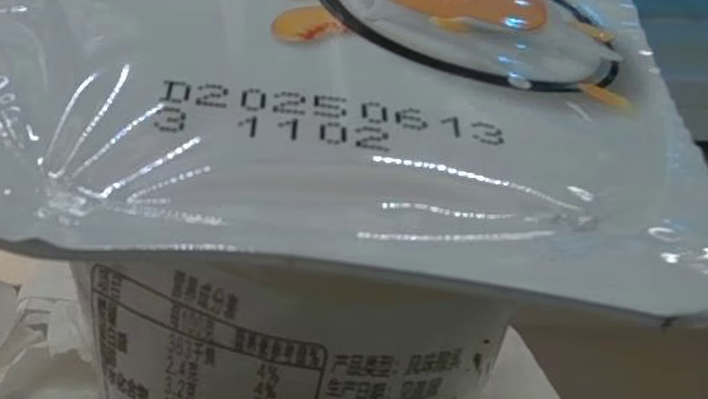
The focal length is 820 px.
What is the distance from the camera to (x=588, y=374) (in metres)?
0.44

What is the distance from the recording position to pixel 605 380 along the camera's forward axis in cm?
44.5

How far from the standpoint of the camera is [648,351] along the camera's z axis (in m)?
0.43

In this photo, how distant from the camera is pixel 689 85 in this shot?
494mm
